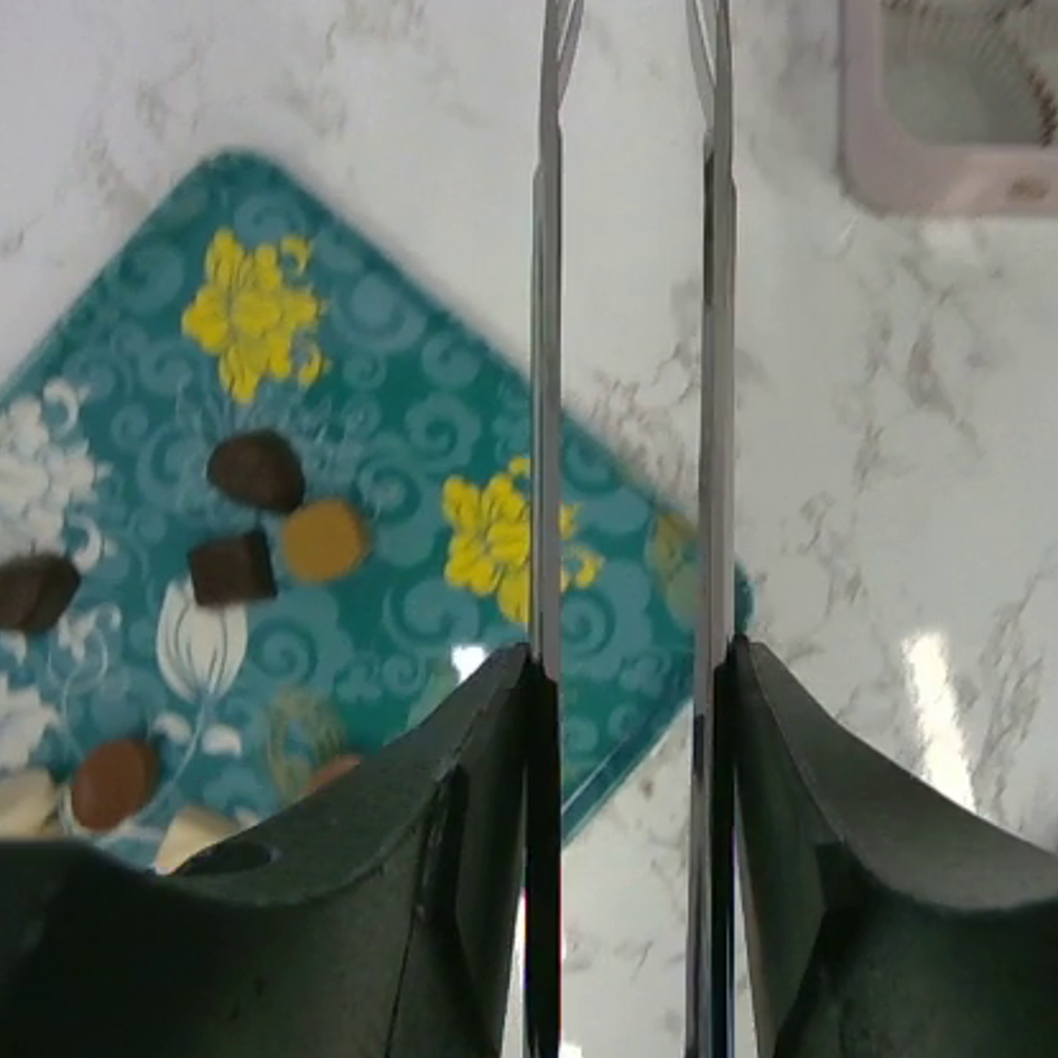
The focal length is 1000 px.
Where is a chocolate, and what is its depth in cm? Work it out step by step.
Location: (26, 592)
Endpoints: (28, 557), (28, 633)
Size in pixels = 633 − 557 = 76 px
Physical size ≈ 2.8 cm
Depth = focal length × physical size / size in pixels = 1000 × 2.8 / 76 = 36.8 cm
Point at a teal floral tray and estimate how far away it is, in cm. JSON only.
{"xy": [248, 312], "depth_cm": 37.4}
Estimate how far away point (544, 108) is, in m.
0.377
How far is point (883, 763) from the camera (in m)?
0.098
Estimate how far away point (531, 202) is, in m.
0.377
